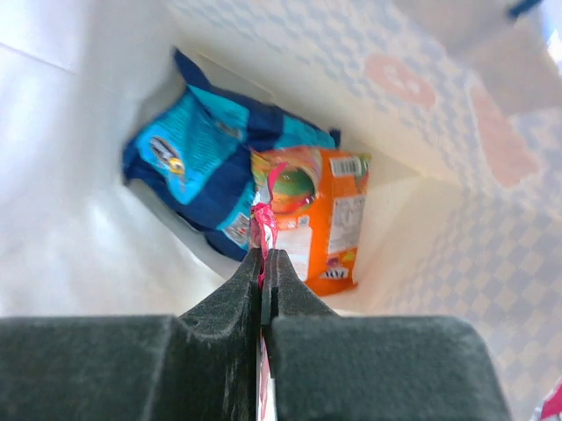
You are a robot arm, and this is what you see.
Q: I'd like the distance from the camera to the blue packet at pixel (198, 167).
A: The z-distance from the camera to the blue packet at pixel (198, 167) is 308 millimetres.
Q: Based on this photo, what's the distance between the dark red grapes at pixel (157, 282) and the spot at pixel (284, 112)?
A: I can't tell, because I don't see any dark red grapes.
